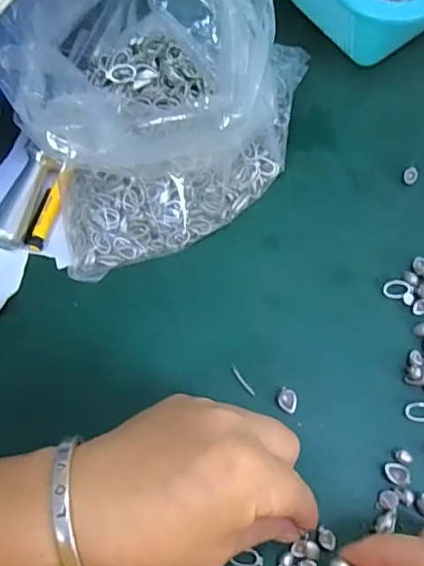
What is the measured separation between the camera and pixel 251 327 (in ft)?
0.963

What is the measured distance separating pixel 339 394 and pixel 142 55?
228mm

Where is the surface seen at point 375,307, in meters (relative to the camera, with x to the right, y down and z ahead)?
(0.094, 0.014, 0.294)

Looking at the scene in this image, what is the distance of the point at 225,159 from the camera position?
0.303 m

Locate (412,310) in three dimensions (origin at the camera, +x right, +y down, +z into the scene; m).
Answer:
(0.116, 0.016, 0.292)

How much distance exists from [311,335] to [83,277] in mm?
138

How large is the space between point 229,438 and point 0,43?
23.6 centimetres

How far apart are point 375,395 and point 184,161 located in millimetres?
169

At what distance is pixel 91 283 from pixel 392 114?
0.731 feet

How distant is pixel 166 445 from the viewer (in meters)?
0.214

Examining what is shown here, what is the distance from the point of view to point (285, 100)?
33.0cm

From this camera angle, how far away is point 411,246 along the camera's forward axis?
0.308m

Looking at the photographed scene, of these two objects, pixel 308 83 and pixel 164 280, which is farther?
pixel 308 83

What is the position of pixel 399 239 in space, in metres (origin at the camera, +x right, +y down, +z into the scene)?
(0.114, -0.026, 0.309)

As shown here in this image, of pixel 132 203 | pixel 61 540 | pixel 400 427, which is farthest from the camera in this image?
pixel 132 203

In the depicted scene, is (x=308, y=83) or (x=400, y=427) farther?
(x=308, y=83)

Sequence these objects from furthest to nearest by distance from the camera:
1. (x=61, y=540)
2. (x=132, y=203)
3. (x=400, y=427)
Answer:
(x=132, y=203) > (x=400, y=427) > (x=61, y=540)

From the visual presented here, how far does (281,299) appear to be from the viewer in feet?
0.978

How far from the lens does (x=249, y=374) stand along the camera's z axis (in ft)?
0.936

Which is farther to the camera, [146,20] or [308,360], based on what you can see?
[146,20]

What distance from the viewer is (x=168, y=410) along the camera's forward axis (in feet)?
0.770

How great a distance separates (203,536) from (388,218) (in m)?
0.211

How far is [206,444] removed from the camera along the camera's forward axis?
0.680 feet
